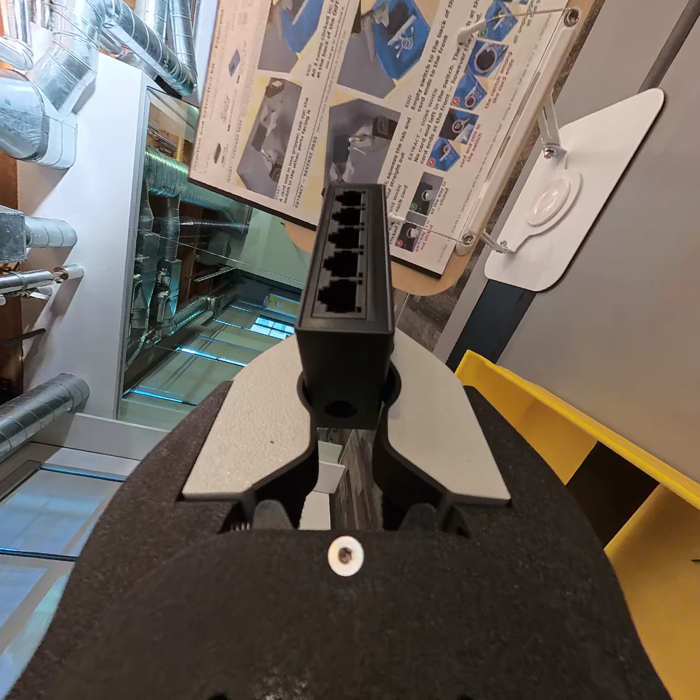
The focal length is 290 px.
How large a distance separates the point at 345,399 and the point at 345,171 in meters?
0.336

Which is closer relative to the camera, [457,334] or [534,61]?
[534,61]

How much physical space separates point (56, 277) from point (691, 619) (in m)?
3.171

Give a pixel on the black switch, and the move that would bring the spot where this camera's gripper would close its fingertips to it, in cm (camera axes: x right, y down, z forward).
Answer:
(346, 287), offset (0.0, -0.9, -6.3)

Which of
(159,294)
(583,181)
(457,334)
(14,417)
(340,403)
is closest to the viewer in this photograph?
(340,403)

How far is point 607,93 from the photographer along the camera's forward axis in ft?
1.220

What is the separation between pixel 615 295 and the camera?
0.959 ft

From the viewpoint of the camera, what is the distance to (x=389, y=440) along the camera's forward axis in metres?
0.074

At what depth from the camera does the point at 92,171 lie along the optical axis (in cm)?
217.3

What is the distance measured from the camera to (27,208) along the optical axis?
221.0 centimetres

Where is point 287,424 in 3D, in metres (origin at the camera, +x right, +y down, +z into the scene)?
(-0.017, 0.020, 0.079)

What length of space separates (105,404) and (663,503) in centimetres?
373.4

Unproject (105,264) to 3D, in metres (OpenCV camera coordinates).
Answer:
(-2.008, -0.699, 2.412)

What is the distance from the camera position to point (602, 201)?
1.086 ft

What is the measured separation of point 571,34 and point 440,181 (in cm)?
14.4

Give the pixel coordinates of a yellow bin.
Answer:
[568, 428]

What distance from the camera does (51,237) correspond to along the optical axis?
211.9cm

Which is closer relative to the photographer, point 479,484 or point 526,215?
point 479,484

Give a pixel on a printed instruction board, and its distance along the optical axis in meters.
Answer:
(378, 94), 0.315 meters

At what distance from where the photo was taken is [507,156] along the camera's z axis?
28.6cm
